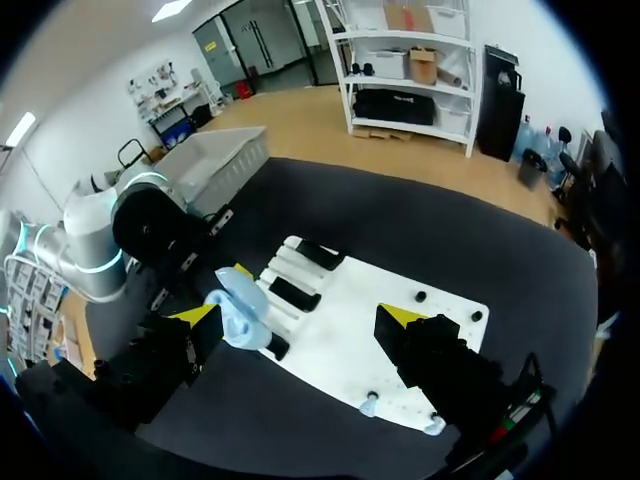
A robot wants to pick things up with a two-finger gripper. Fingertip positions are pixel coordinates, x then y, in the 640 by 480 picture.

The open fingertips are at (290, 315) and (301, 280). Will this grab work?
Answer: Yes

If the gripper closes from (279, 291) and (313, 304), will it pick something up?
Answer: No

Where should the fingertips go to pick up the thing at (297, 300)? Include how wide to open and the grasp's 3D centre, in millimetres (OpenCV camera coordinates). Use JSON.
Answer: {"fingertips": [[288, 314], [307, 284]], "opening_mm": 43, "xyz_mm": [-10, 77, 242]}

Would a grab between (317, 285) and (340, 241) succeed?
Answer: Yes

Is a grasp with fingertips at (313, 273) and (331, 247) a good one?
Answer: Yes

